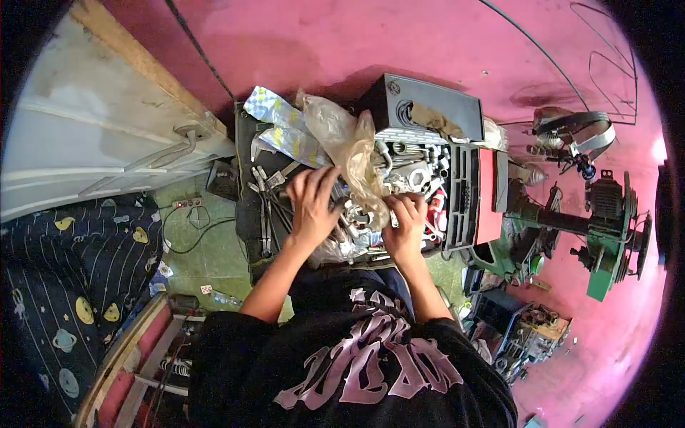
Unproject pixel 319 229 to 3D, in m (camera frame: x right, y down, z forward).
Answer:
(-0.030, 0.027, 0.402)

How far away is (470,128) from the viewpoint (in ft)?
1.480

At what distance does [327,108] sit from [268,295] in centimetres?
42.2

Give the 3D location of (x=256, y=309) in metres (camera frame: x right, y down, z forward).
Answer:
(-0.157, 0.185, 0.382)

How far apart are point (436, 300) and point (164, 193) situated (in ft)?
4.998

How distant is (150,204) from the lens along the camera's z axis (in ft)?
3.385

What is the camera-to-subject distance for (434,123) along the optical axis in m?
0.405

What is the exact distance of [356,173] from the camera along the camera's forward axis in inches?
15.79

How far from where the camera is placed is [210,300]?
3.992ft

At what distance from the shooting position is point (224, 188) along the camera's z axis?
950mm

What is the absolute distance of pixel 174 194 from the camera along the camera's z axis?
115.4 cm

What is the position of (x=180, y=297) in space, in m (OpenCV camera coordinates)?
(-1.076, 0.573, 1.160)

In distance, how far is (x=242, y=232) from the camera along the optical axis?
56.1 centimetres

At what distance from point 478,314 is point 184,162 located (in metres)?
2.673

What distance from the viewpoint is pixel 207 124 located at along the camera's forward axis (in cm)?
37.9

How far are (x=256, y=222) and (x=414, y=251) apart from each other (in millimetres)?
401
